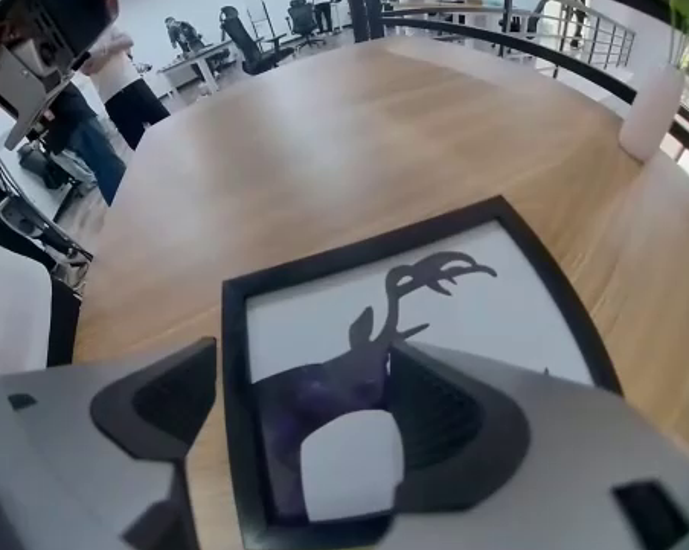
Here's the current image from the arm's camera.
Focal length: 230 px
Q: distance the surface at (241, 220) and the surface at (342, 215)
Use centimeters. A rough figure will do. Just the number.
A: 9
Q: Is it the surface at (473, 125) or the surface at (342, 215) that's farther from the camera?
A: surface at (473, 125)
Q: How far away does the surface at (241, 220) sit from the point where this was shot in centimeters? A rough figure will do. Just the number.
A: 19
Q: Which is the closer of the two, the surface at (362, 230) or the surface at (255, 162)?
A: surface at (362, 230)
